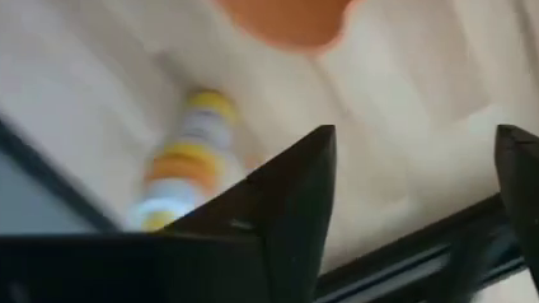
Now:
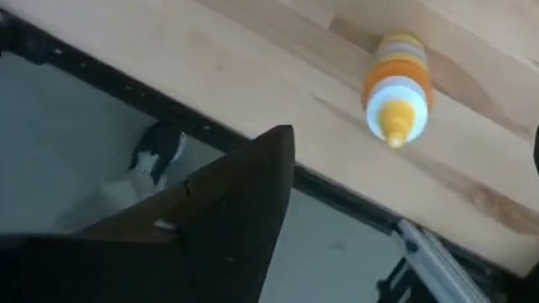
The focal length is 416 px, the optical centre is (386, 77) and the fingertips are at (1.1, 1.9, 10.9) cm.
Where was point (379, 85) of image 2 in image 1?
[162, 185]
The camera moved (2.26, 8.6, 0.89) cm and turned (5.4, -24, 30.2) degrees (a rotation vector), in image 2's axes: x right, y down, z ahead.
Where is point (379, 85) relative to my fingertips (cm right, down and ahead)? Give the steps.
In image 1: (162, 185)
Lens distortion: small
Corrected for the turn = (162, 185) rotated by (-5.4, 24, -30.2) degrees = (430, 265)
Shift in y = 265 - 85 = 180 px
Pixels from centre = 265 - 77 = 188 px
Depth = (focal length * move down - pixels from centre * move ahead) / shift = (416 * 8.6 - 188 * 0.89) / 180 = (3577.6 - 167.32) / 180 = 3410.28 / 180 = 18.9 cm
Right of the camera = (x - centre x) * depth / focal length = (379 - 386) * 18.9 / 416 = -0.3 cm
Down from the camera = (y - centre y) * depth / focal length = (85 - 77) * 18.9 / 416 = 0.4 cm
Offset = (right, down, depth) - fingertips = (-0.3, 0.4, 18.9) - (1.1, 1.9, 10.9) = (-1.4, -1.5, 8.0) cm
If I closed now, would that point be between the fingertips? no
